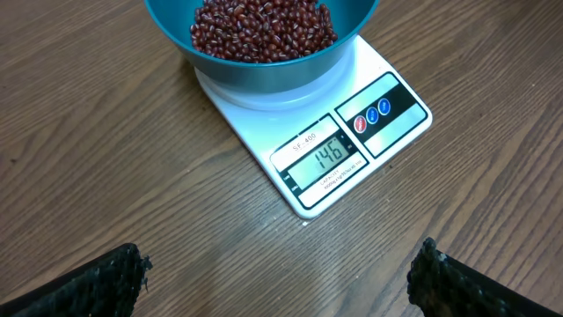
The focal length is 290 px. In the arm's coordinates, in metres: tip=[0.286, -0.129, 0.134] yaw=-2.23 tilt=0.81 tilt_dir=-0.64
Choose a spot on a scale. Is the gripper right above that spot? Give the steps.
Scale: pixel (387, 132)
Spot straight below the gripper: (284, 263)
Gap right in the picture ≈ 0.090 m
Gap up in the picture ≈ 0.108 m
Picture right, in the arm's axes = (cos(yaw), sin(yaw)) = (cos(-2.23), sin(-2.23)) = (-0.612, -0.790)
Picture up, in the arm's axes = (-sin(yaw), cos(yaw)) = (0.790, -0.612)
Move = gap right * picture right + gap up * picture up = 0.090 * (-0.612, -0.790) + 0.108 * (0.790, -0.612) = (0.030, -0.137) m
Target = tip + move = (0.286, -0.129) + (0.030, -0.137) = (0.316, -0.266) m
Distance to move = sqrt(0.030^2 + (-0.137)^2) = 0.140 m
Lined up (within 0.02 m)? 0.140 >= 0.02, so no
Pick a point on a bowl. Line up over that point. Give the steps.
Bowl: pixel (265, 77)
Spot straight below the gripper: (284, 263)
Gap right in the picture ≈ -0.011 m
Gap up in the picture ≈ 0.113 m
Picture right, in the arm's axes = (cos(yaw), sin(yaw)) = (cos(-2.23), sin(-2.23)) = (-0.612, -0.790)
Picture up, in the arm's axes = (-sin(yaw), cos(yaw)) = (0.790, -0.612)
Move = gap right * picture right + gap up * picture up = -0.011 * (-0.612, -0.790) + 0.113 * (0.790, -0.612) = (0.096, -0.060) m
Target = tip + move = (0.286, -0.129) + (0.096, -0.060) = (0.382, -0.189) m
Distance to move = sqrt(0.096^2 + (-0.060)^2) = 0.113 m
Already lined up (within 0.02 m)? 0.113 >= 0.02, so no
